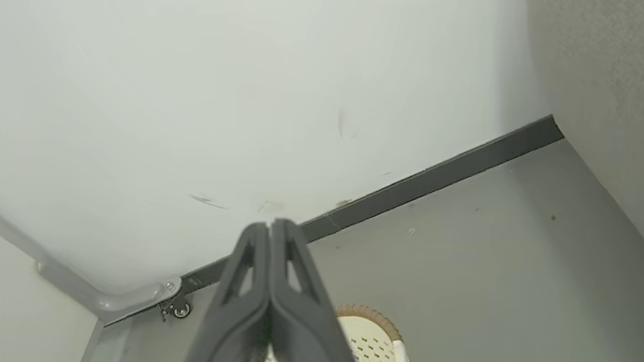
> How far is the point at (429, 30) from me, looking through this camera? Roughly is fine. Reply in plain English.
The point at (429, 30) appears at a camera distance of 58 centimetres.
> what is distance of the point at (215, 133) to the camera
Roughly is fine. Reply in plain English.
From where the picture was taken, the point at (215, 133) is about 65 centimetres away.
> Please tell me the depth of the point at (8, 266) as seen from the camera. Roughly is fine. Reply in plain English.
The camera sees the point at (8, 266) at a depth of 70 centimetres.
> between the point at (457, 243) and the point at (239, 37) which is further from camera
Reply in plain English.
When the point at (457, 243) and the point at (239, 37) are compared by camera distance, the farther is the point at (457, 243).
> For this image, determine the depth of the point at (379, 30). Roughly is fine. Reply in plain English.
The point at (379, 30) appears at a camera distance of 57 centimetres.
